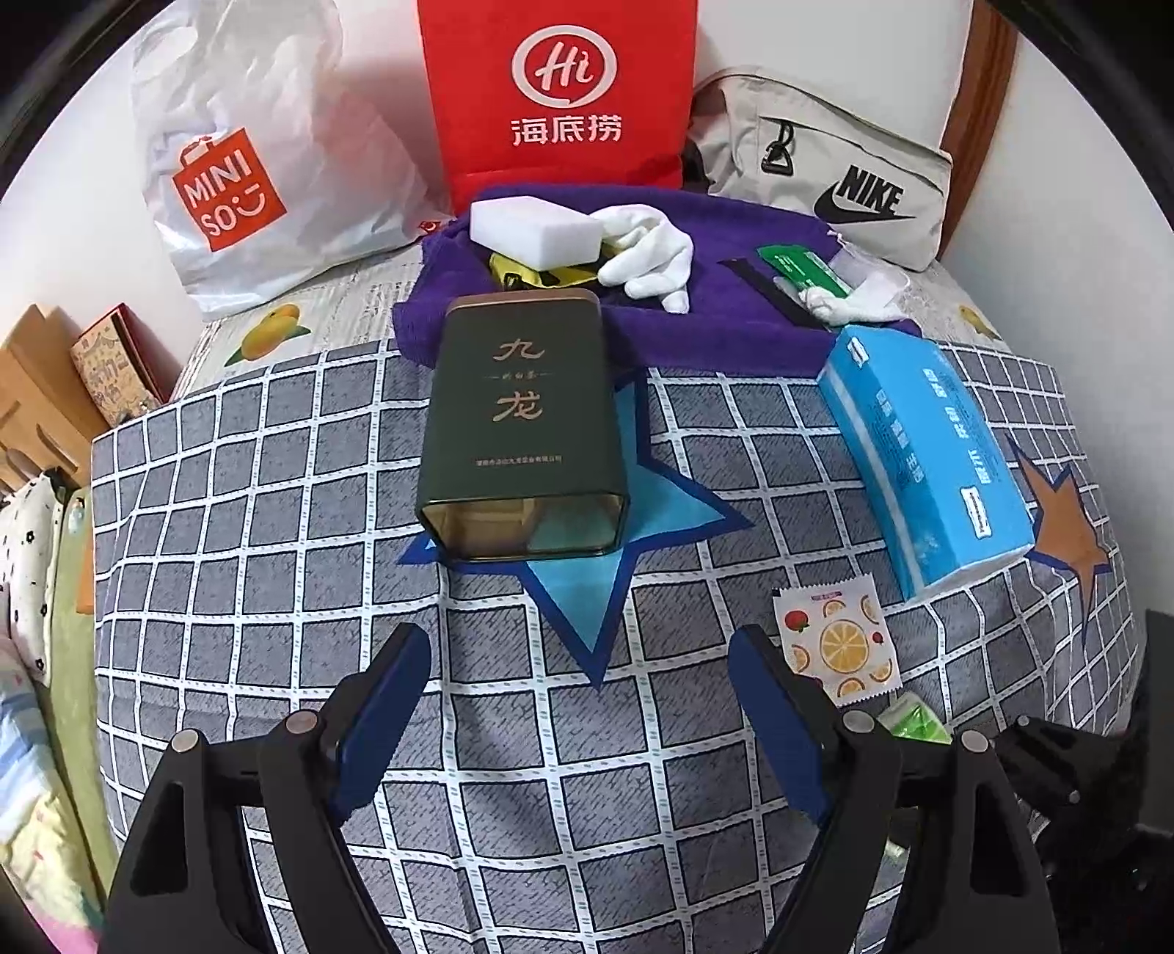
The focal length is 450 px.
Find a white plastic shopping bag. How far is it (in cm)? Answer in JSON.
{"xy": [279, 177], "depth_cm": 20.3}
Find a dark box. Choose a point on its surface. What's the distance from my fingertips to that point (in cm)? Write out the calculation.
Where the fingertips would meet: at (579, 627), depth ~ 13.1 cm
Dark box: at (523, 475), depth ~ 15.9 cm
Forward = object depth - fingertip depth = 15.9 - 13.1 = 2.8 cm
Right of the fingertips ~ -2.0 cm
Down from the fingertips ~ -4.7 cm
Straight-line distance = sqrt(forward**2 + right**2 + down**2) = sqrt(2.8**2 + (-2.0)**2 + (-4.7)**2) = 5.8 cm
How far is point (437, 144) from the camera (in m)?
0.310
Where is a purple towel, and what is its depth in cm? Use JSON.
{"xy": [735, 332], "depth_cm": 23.8}
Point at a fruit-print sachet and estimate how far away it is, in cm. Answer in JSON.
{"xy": [833, 627], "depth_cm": 18.5}
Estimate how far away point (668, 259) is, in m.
0.269
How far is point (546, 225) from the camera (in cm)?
22.5
